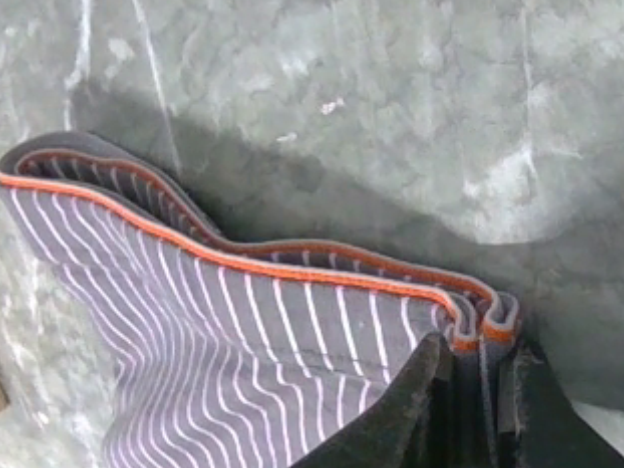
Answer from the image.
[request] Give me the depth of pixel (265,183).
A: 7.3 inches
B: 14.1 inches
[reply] A
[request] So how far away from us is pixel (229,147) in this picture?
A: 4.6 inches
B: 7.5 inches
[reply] B
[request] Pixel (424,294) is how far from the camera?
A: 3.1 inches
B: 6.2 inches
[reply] B
